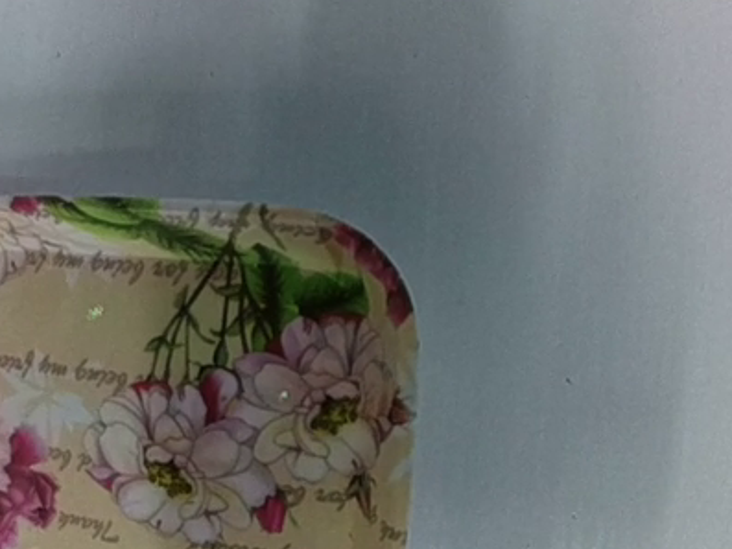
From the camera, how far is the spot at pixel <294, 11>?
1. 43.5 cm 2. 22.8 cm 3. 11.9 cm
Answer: 3
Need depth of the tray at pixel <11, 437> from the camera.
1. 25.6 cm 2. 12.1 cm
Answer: 2
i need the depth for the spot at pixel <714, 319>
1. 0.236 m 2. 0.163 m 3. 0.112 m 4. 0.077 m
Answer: 3
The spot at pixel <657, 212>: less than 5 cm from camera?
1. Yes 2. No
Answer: 2
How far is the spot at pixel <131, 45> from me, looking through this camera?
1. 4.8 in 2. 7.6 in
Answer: 1
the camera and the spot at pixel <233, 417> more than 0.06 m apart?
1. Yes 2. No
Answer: 1
